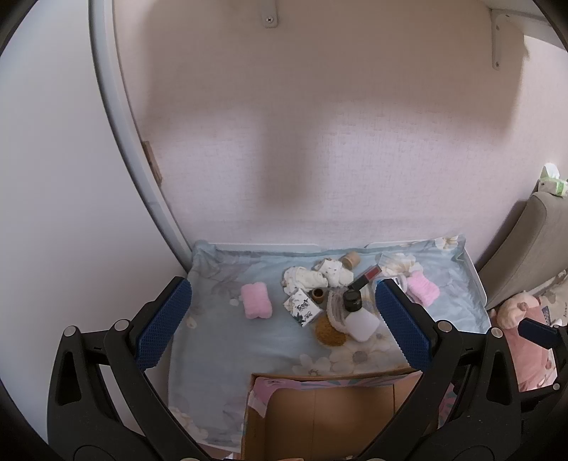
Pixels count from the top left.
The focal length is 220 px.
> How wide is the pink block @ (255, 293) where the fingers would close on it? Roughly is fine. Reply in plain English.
About 5 centimeters.
